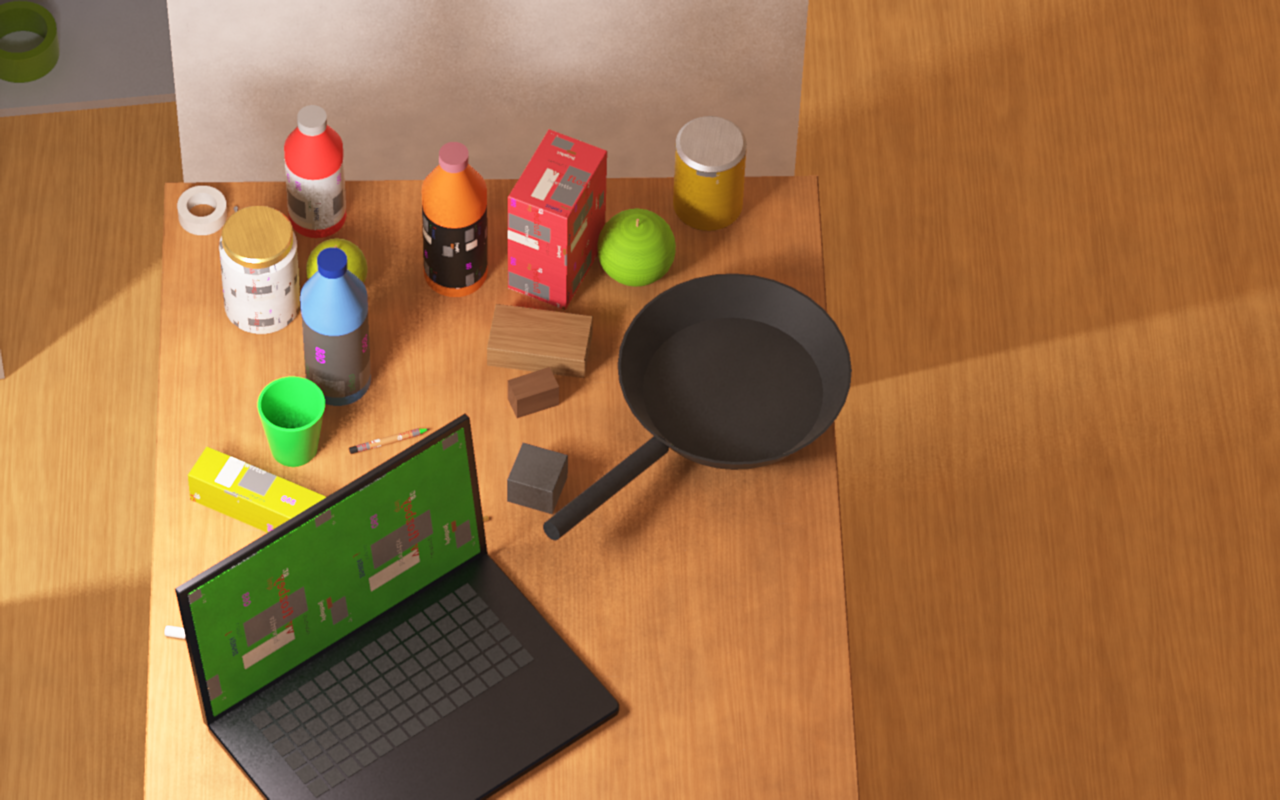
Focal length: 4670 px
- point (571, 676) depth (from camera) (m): 4.6
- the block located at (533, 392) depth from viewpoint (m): 4.8
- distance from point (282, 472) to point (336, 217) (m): 0.3
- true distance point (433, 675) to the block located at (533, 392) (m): 0.3
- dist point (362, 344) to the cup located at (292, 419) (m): 0.1
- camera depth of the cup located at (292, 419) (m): 4.8
